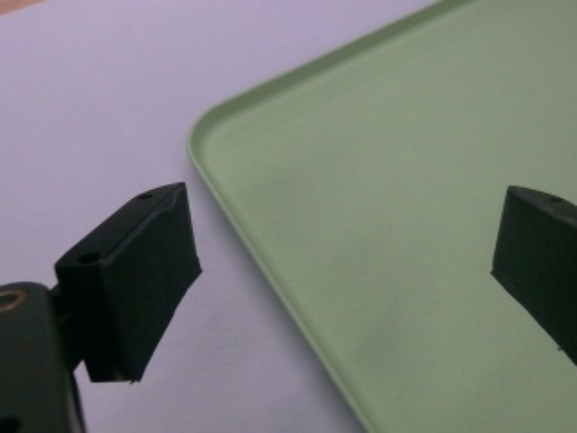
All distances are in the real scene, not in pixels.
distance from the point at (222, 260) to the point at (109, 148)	116 mm.
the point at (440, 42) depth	288 mm.
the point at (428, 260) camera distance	204 mm.
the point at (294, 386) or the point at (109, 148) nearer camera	The point at (294, 386).
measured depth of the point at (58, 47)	325 mm.
